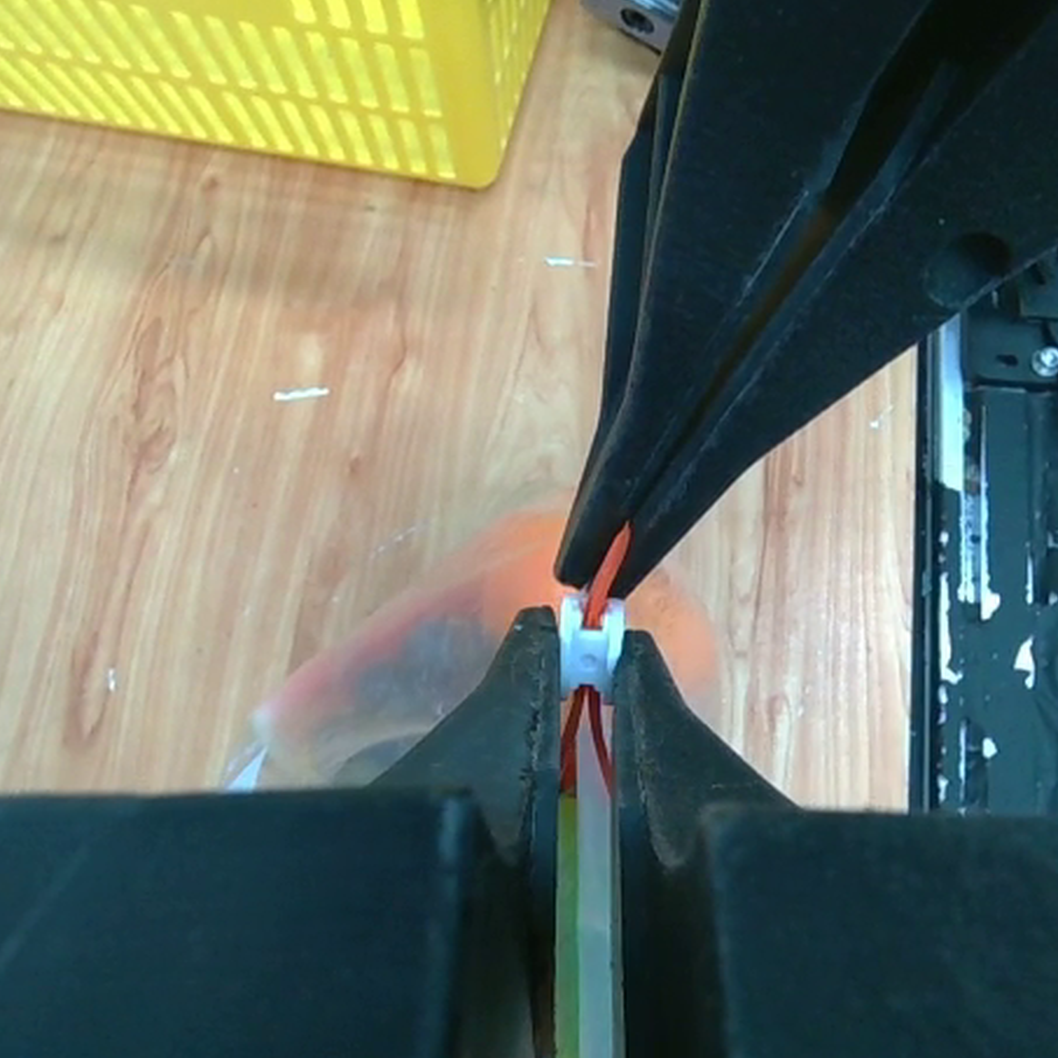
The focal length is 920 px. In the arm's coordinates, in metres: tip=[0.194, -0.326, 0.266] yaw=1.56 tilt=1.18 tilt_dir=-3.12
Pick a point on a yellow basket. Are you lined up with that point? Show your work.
Yellow basket: at (384, 64)
Spot straight below the gripper: (634, 751)
Offset right in the picture ≈ -0.102 m
Offset up in the picture ≈ 0.263 m
Picture right, in the arm's axes = (cos(yaw), sin(yaw)) = (cos(1.56), sin(1.56)) = (0.011, 1.000)
Picture up, in the arm's axes = (-sin(yaw), cos(yaw)) = (-1.000, 0.011)
Move = offset right × picture right + offset up × picture up = -0.102 × (0.011, 1.000) + 0.263 × (-1.000, 0.011) = (-0.264, -0.099) m
Target = tip + move = (0.194, -0.326) + (-0.264, -0.099) = (-0.070, -0.425) m
Length of the move = √((-0.264)² + (-0.099)²) = 0.282 m
Lined up (within 0.02 m)? 0.282 ≥ 0.02, so no
